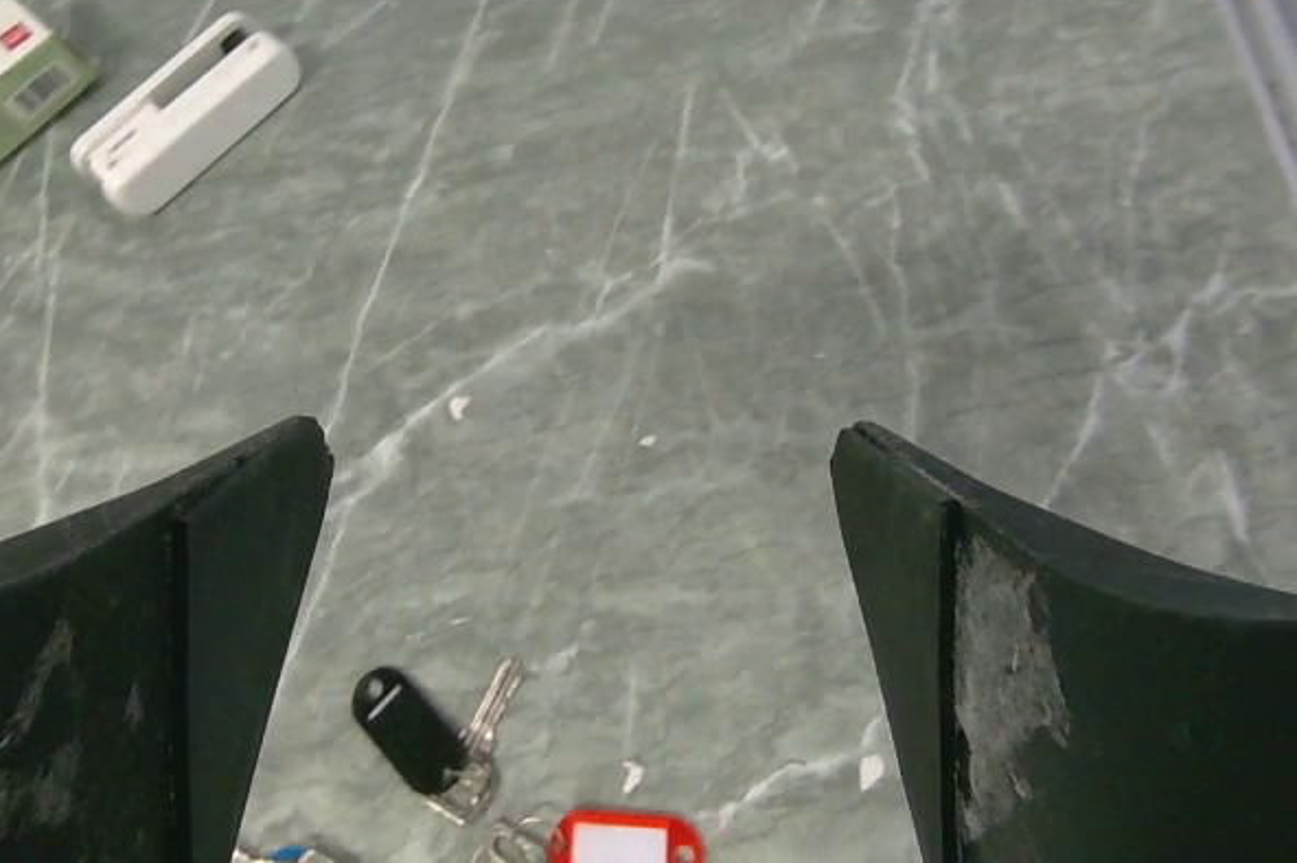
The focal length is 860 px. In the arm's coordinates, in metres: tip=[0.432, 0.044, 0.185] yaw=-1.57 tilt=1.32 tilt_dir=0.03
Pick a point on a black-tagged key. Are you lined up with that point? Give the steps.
Black-tagged key: pixel (410, 730)
Where the gripper would land if lowered straight down: (656, 585)
Gap right in the picture ≈ -0.084 m
Gap up in the picture ≈ -0.049 m
Picture right, in the arm's axes = (cos(yaw), sin(yaw)) = (cos(-1.57), sin(-1.57)) = (0.001, -1.000)
Picture up, in the arm's axes = (-sin(yaw), cos(yaw)) = (1.000, 0.001)
Move = gap right * picture right + gap up * picture up = -0.084 * (0.001, -1.000) + (-0.049) * (1.000, 0.001) = (-0.049, 0.084) m
Target = tip + move = (0.432, 0.044) + (-0.049, 0.084) = (0.383, 0.128) m
Distance to move = sqrt((-0.049)^2 + 0.084^2) = 0.097 m
Lined up (within 0.02 m)? 0.097 >= 0.02, so no
